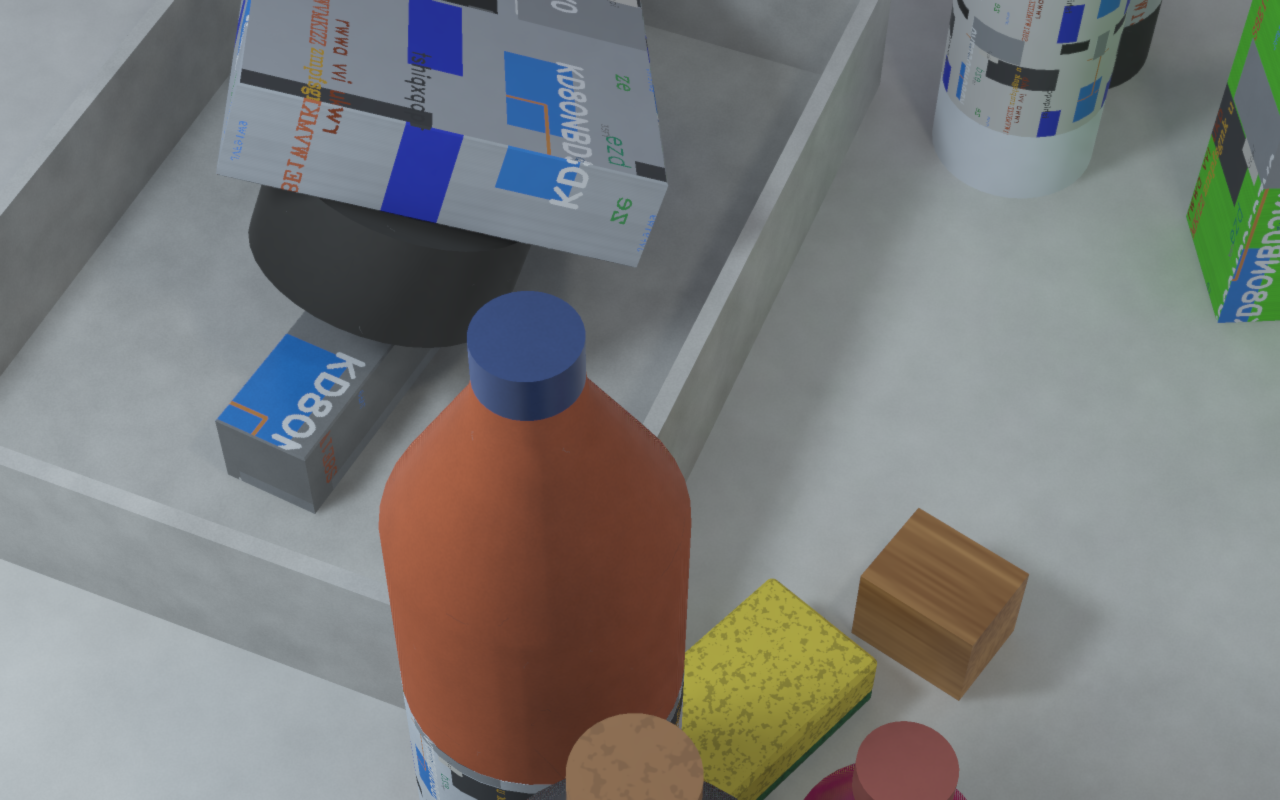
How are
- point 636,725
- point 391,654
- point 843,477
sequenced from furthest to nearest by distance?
point 843,477 > point 391,654 > point 636,725

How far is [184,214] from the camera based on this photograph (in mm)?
986

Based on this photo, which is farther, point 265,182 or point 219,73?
point 219,73

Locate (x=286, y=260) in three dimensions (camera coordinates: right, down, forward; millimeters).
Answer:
(-138, -54, 839)

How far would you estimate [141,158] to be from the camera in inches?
38.78

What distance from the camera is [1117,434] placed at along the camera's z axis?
916mm

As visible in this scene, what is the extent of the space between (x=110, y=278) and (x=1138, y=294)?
0.460 m

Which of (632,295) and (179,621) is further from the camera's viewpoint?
(632,295)

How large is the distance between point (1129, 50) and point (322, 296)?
1.400 ft

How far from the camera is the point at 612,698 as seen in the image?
0.611m

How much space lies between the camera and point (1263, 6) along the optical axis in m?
0.877

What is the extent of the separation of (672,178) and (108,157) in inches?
10.06

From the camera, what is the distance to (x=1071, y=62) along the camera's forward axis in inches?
36.80

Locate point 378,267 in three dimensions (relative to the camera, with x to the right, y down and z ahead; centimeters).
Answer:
(-10.0, -5.1, 82.3)

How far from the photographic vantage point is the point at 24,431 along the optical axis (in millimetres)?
908

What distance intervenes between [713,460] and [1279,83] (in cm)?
27.5

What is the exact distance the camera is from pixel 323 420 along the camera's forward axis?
865 mm
